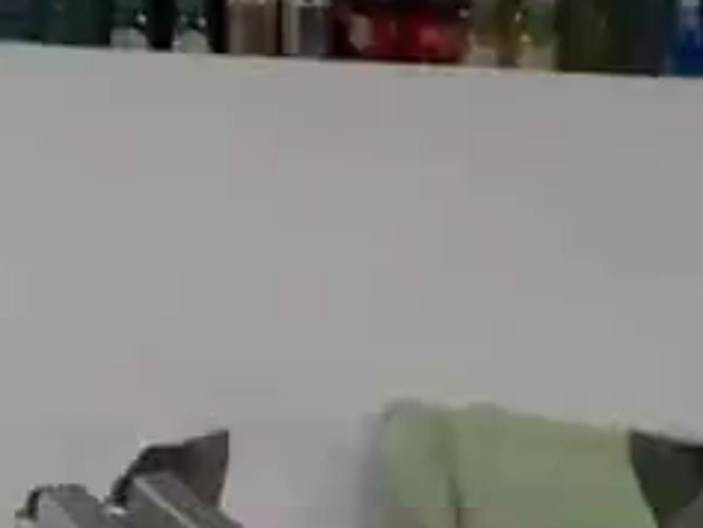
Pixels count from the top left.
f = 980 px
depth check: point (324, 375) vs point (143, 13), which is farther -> Point (143, 13)
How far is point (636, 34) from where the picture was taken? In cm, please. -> 111.0 centimetres
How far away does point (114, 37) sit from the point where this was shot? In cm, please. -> 119.0 centimetres
